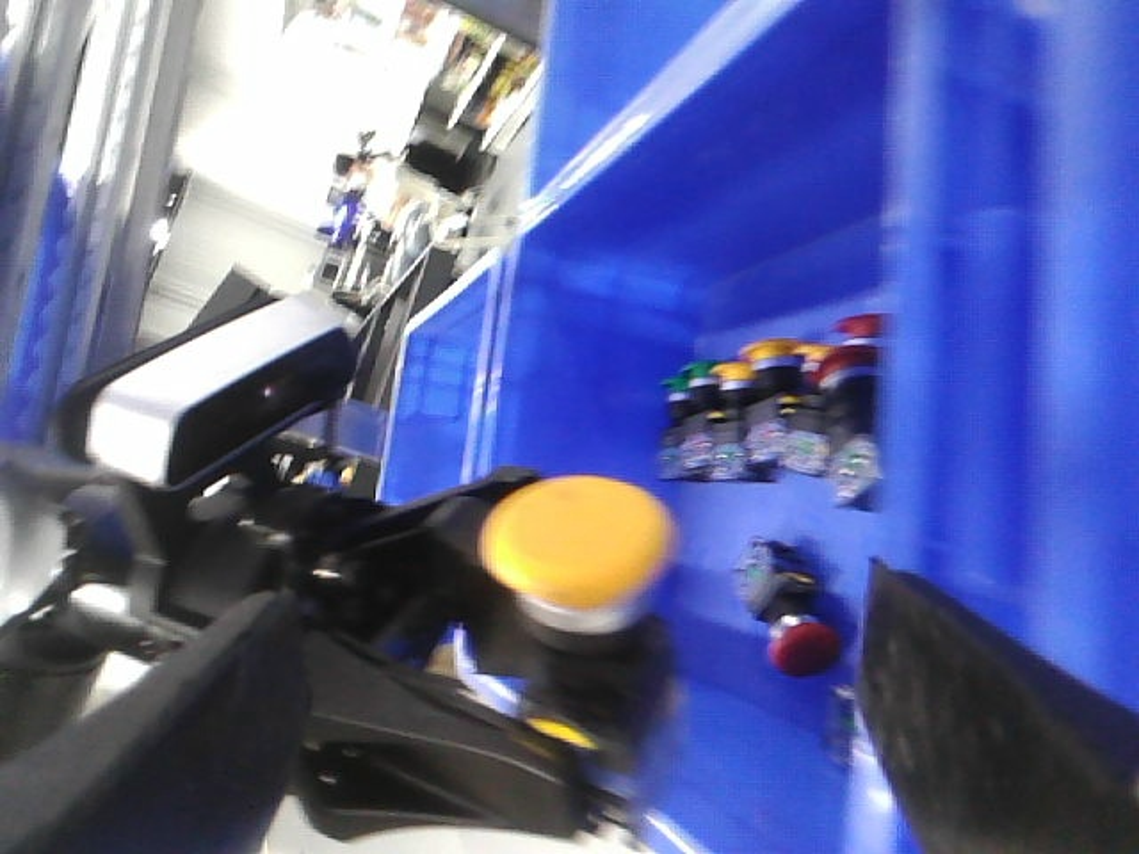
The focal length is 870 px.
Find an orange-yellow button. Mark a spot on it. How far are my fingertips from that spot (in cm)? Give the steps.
Where the fingertips would meet: at (586, 647), depth ≈ 11.7 cm
Orange-yellow button: at (582, 541), depth ≈ 18.1 cm
Ahead = object depth - fingertip depth = 18.1 - 11.7 = 6.4 cm
Right of the fingertips ≈ 0.1 cm
Down from the fingertips ≈ -0.4 cm
Straight-line distance = √(ahead² + right² + down²) = √(6.4² + 0.1² + (-0.4)²) = 6.4 cm
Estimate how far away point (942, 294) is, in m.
0.239
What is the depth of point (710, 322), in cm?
65.3
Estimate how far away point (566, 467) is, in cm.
63.8
